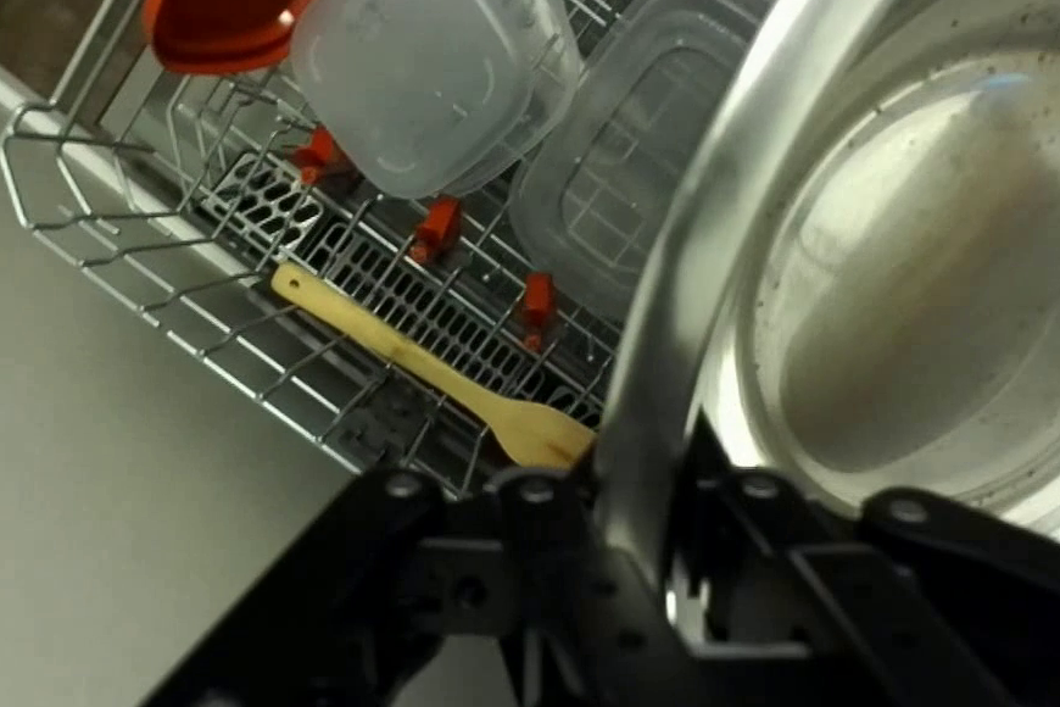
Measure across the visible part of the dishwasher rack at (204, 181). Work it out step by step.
Actual size ≈ 38.7 cm
Opposite edges: (72, 62), (552, 405)
Apparent size = √((552 − 72)² + (405 − 62)²) = 590 px
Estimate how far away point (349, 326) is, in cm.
66.2
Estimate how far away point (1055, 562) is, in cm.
10.9
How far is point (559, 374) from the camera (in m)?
0.658
